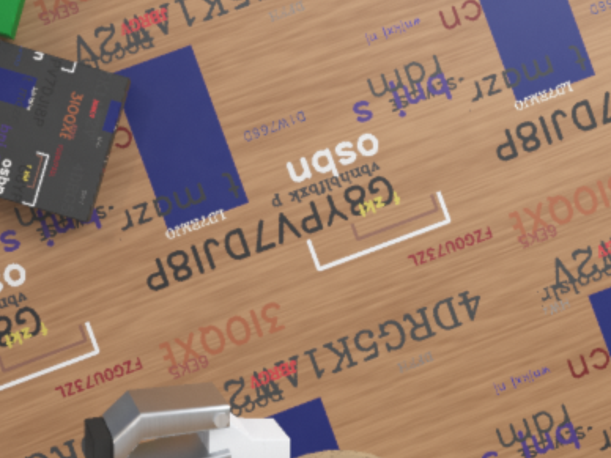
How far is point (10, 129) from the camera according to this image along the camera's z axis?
23.39 inches

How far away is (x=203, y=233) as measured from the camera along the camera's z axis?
2.098 feet

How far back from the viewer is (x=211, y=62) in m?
0.64

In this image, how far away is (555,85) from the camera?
2.174 feet

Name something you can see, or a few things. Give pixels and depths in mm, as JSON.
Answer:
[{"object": "box", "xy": [44, 131], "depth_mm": 597}]

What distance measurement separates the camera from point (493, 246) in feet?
2.17

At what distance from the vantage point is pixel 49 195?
0.60 m
